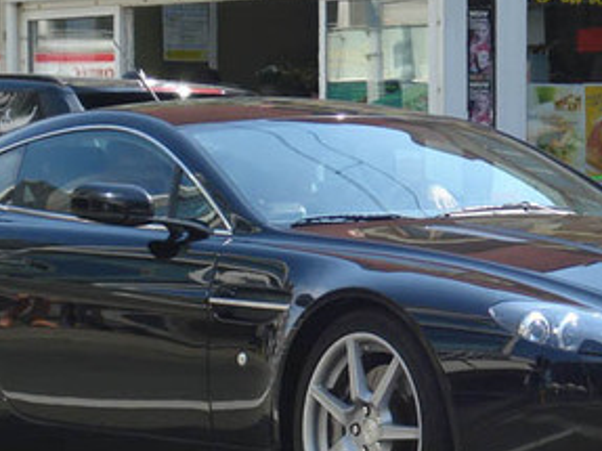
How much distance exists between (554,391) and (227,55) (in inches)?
644

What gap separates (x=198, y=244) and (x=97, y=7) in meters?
15.4

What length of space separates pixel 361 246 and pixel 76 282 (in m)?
1.17

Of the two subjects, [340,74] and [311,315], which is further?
[340,74]

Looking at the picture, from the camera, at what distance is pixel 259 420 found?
765 centimetres

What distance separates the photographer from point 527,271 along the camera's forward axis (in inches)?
285

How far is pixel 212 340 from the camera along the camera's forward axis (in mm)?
7805

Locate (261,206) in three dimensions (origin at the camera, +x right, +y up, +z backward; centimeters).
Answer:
(-13, 6, -802)

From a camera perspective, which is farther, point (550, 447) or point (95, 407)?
point (95, 407)

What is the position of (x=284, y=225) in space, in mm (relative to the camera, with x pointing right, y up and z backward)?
(-54, 0, -7915)

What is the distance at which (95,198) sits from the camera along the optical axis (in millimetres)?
8079

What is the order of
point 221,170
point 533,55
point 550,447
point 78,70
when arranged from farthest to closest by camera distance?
point 78,70 → point 533,55 → point 221,170 → point 550,447

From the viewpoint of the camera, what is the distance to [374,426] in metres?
7.28

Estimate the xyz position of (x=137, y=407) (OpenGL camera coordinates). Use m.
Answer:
(-0.53, -0.59, -8.07)

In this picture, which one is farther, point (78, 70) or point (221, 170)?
point (78, 70)

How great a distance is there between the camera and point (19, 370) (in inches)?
334

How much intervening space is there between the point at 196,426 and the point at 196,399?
9cm

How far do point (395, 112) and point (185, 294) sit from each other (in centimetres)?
143

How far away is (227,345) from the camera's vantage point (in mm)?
7752

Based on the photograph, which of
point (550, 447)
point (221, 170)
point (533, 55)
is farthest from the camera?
point (533, 55)

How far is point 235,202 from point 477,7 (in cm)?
1162

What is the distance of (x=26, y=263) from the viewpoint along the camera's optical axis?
850cm

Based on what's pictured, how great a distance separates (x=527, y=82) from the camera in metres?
19.4
